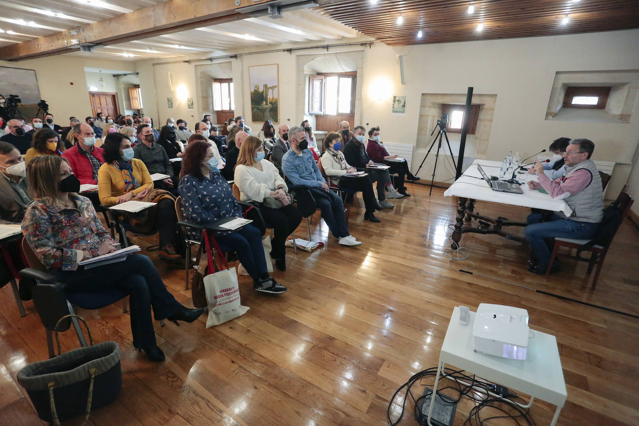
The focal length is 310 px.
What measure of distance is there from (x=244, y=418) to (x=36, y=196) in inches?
63.9

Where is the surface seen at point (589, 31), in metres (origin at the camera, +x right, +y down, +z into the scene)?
(4.31, -2.90, 4.94)

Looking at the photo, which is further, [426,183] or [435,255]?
[426,183]

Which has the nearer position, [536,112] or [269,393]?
[269,393]

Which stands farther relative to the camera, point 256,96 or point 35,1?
point 256,96

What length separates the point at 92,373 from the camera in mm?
1435

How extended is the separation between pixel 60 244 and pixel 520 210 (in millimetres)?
5890

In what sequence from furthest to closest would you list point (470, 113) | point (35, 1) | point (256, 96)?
point (256, 96), point (470, 113), point (35, 1)

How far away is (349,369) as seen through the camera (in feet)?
6.19

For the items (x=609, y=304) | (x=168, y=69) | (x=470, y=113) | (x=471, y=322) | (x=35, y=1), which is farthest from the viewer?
(x=168, y=69)

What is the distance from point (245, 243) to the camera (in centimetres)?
245

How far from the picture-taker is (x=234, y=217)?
254cm

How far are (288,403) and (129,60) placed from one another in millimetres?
14600

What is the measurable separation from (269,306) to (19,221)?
2044mm

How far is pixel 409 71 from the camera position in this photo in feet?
21.5

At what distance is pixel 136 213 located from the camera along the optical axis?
274 centimetres

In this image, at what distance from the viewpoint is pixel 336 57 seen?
7.60 m

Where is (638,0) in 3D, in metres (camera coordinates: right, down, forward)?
(3.72, -2.48, 3.61)

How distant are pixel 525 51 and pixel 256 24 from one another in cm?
501

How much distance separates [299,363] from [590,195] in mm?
2942

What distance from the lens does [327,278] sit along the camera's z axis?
114 inches

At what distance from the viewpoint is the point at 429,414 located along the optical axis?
148 cm

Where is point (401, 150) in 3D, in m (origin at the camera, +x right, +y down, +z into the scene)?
(1.87, -1.42, 7.09)
